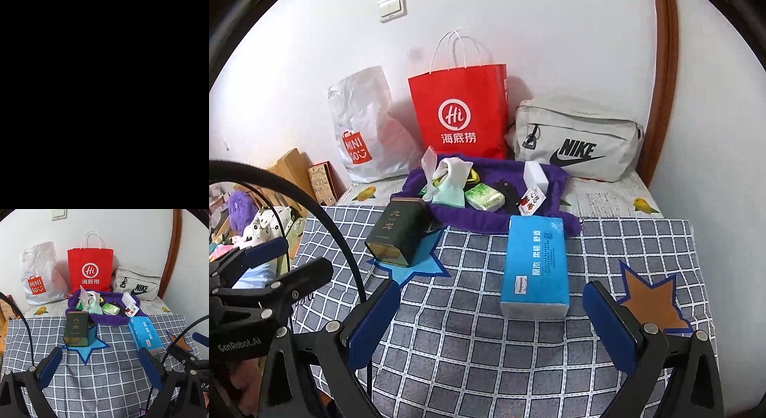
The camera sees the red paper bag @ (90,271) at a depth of 481 millimeters.
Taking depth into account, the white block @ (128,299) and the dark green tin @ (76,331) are 310 millimeters apart.
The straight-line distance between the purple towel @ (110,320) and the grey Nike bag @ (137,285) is 300 millimeters.
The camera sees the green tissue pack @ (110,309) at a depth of 453 millimeters.
